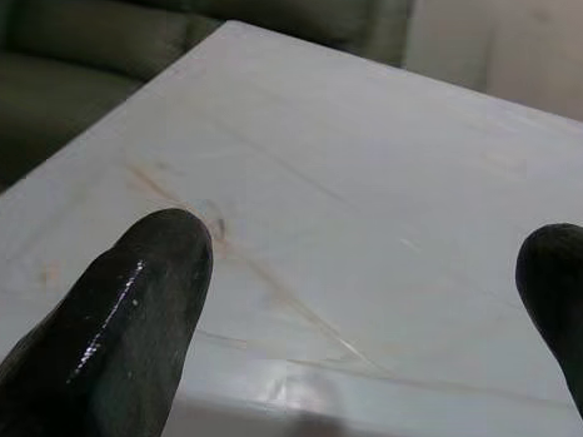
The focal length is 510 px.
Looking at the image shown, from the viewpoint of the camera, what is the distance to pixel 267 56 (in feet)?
2.299

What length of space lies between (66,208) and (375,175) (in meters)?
0.240

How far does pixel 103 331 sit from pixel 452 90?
0.830 m

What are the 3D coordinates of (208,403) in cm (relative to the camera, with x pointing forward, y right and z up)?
(19.3, -3.0, -6.8)

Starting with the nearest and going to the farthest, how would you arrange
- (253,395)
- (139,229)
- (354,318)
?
(139,229)
(253,395)
(354,318)

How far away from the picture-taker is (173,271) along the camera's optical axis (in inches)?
3.25

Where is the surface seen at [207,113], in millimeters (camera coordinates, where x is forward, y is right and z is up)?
(451, -73, 93)

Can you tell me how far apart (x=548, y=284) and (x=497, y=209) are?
358 mm

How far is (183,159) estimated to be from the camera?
0.360 metres

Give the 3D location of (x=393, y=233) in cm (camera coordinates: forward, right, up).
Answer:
(34.0, 6.9, -1.0)

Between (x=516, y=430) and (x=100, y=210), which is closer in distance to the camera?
(x=516, y=430)

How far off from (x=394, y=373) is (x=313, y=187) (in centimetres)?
17.4

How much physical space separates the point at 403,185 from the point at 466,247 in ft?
0.294

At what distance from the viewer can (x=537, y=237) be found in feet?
0.307

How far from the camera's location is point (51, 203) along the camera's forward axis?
0.280 m

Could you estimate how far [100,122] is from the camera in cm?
38.2

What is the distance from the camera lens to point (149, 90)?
0.467 m

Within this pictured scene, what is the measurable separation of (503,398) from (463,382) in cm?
1.9

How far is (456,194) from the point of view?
430 mm

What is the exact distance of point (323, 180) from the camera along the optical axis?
38.5 cm

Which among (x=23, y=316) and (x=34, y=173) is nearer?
(x=23, y=316)

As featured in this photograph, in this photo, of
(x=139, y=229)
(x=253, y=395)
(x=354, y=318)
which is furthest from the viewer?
(x=354, y=318)

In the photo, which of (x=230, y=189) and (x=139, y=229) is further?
(x=230, y=189)
